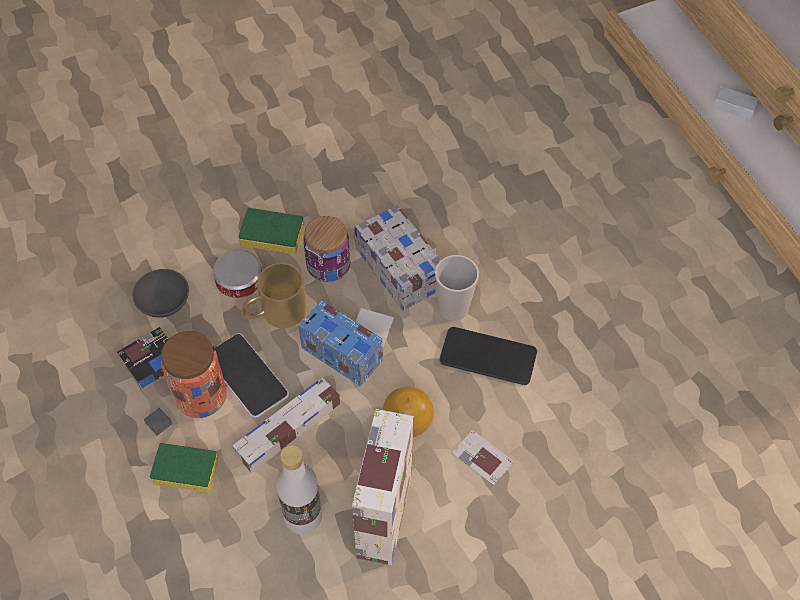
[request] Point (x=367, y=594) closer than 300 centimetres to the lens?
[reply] Yes
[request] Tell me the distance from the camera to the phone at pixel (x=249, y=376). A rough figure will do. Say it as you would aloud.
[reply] One hundred eighty-one centimetres
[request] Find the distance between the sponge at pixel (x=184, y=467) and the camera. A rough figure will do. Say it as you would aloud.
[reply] One hundred seventy centimetres
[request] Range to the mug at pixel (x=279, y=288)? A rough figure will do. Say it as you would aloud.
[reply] One hundred ninety centimetres
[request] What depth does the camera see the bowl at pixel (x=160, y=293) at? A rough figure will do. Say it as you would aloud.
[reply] One hundred ninety centimetres
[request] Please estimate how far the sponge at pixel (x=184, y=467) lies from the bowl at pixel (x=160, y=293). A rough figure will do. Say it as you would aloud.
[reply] Thirty-five centimetres
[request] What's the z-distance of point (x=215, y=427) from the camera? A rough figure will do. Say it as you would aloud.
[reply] One hundred seventy-seven centimetres
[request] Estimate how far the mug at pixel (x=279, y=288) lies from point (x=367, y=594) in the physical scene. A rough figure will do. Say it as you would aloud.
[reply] Fifty-six centimetres
